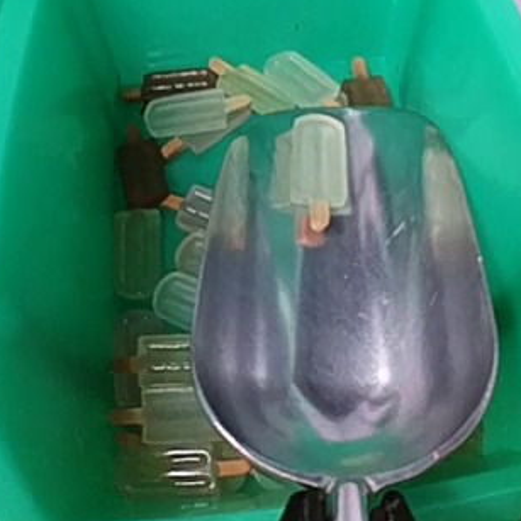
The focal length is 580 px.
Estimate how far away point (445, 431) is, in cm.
9.2
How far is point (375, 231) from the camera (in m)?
0.127
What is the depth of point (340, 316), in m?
0.113
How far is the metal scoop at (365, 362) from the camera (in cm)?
10.6
